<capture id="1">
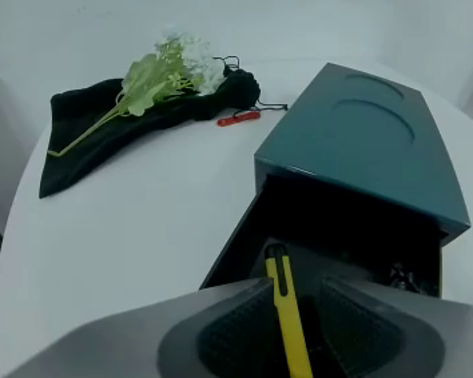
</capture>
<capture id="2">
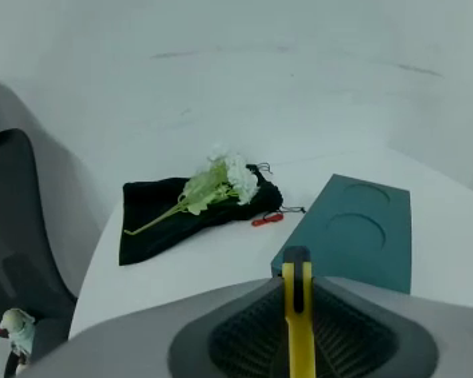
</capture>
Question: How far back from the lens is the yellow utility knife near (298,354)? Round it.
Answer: 9 cm

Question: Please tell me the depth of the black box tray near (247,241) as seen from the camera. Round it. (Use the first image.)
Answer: 14 cm

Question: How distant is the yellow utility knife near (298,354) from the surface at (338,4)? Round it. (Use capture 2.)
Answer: 70 cm

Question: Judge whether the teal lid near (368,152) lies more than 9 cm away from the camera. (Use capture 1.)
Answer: yep

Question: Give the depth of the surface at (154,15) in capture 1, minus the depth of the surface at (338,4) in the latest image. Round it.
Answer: -7 cm

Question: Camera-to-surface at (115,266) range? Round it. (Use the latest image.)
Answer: 34 cm

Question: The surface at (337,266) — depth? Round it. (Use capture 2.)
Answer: 20 cm

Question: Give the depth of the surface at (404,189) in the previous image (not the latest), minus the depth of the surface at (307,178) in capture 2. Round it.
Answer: -40 cm

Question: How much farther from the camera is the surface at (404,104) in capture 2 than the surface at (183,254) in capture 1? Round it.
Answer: 39 cm

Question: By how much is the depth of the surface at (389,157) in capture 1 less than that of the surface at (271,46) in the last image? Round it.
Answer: 31 cm

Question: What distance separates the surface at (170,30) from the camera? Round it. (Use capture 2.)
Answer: 39 cm

